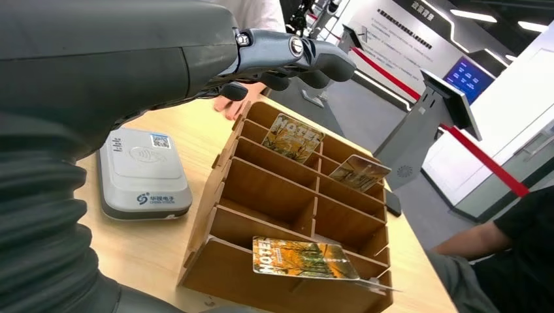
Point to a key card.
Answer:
(301, 257)

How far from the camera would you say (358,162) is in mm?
327

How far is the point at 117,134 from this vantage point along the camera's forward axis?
0.31 m

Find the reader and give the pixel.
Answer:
[144,172]

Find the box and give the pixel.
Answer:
[288,216]
